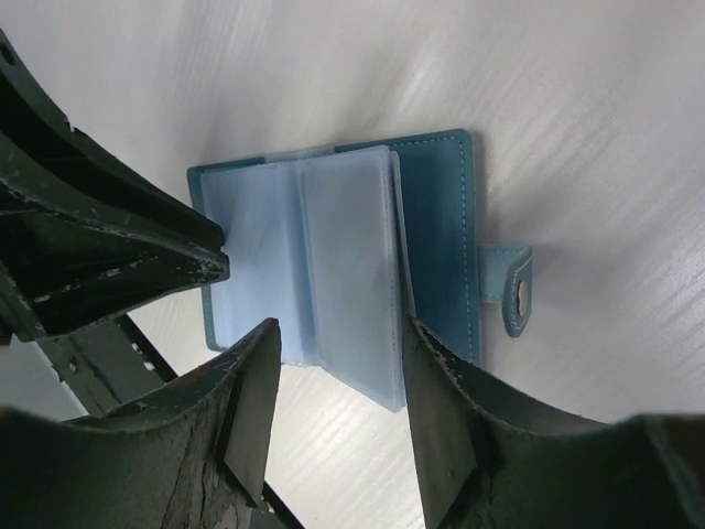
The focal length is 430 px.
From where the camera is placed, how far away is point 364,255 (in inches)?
6.27

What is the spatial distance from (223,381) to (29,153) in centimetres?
13.9

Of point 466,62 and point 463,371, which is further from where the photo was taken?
point 466,62

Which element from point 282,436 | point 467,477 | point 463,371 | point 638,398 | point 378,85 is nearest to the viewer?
point 467,477

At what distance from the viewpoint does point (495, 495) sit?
0.060 metres

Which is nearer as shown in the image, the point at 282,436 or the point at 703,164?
the point at 703,164

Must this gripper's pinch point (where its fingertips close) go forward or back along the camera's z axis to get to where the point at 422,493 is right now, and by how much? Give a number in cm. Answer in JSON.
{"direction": "back", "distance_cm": 3.9}

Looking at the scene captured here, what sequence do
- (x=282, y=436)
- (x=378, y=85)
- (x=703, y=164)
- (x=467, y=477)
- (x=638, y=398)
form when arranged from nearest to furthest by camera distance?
(x=467, y=477) < (x=703, y=164) < (x=638, y=398) < (x=378, y=85) < (x=282, y=436)

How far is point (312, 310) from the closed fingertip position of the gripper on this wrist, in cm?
4.9

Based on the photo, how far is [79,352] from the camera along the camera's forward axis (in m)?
0.352

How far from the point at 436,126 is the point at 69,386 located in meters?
0.388

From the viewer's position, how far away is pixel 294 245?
192mm

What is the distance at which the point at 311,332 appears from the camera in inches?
7.84

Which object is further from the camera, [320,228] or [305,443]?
[305,443]

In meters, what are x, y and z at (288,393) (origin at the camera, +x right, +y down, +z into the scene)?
(-0.035, 0.069, 0.237)

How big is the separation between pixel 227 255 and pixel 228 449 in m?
0.155

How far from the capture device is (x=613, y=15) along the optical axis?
123mm

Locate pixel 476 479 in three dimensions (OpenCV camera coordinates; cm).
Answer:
(1.9, 3.3, 6.6)

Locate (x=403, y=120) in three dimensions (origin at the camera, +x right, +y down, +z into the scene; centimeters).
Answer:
(2.0, -5.6, 16.5)

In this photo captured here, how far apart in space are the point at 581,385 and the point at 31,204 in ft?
0.657

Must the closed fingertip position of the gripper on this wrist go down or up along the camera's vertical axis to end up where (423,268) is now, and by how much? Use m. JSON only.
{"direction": "up", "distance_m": 0.020}

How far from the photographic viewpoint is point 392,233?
148mm

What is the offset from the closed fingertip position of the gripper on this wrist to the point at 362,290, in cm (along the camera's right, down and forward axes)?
(0.8, -1.2, 1.4)

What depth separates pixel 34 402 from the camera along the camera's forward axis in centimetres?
44.4

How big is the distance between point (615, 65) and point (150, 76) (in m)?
0.224

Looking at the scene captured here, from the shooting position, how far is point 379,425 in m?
0.207

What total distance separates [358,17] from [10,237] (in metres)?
0.152
